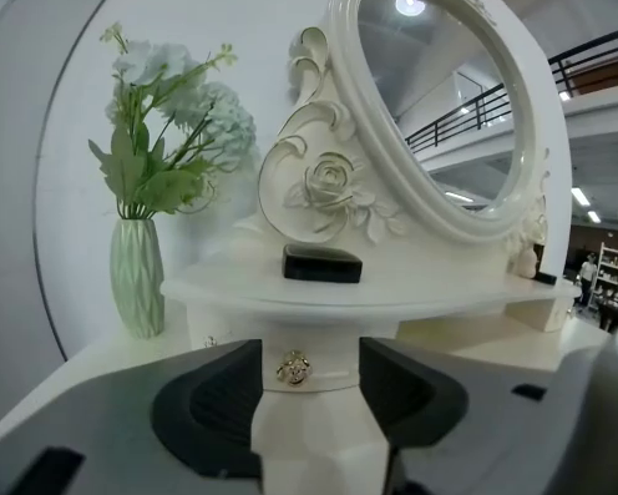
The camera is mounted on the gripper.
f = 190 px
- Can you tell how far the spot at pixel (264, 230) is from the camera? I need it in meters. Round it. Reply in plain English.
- The spot at pixel (264, 230) has a depth from the camera of 0.23 m.
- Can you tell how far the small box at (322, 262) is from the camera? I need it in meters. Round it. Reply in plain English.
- The small box at (322, 262) has a depth from the camera of 0.15 m.
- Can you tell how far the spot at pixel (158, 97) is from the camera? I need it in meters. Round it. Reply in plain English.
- The spot at pixel (158, 97) has a depth from the camera of 0.10 m.
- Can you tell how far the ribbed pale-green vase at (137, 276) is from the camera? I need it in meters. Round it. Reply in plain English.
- The ribbed pale-green vase at (137, 276) has a depth from the camera of 0.14 m.
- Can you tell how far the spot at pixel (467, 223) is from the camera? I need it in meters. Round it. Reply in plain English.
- The spot at pixel (467, 223) has a depth from the camera of 0.25 m.
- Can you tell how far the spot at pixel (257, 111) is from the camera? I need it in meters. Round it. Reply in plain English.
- The spot at pixel (257, 111) has a depth from the camera of 0.21 m.
